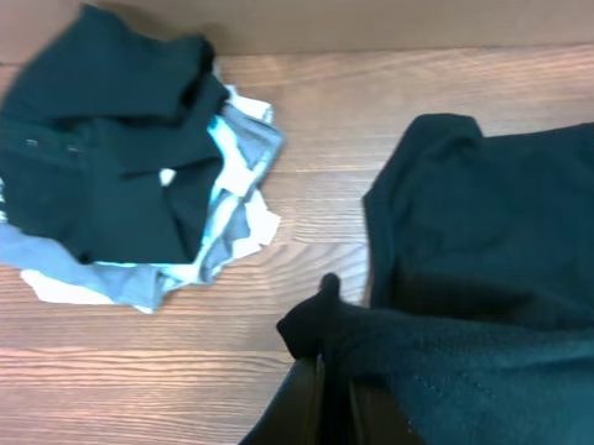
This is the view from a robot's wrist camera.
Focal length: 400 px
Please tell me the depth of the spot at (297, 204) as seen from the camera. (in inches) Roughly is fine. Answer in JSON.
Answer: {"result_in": 19}
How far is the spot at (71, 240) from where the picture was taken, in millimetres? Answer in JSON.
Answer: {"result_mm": 368}
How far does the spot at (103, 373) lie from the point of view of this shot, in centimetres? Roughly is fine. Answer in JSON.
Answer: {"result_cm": 48}
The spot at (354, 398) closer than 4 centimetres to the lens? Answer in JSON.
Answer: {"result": false}
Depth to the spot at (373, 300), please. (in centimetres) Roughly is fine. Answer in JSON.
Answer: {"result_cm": 44}
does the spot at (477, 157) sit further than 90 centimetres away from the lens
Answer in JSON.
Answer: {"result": false}
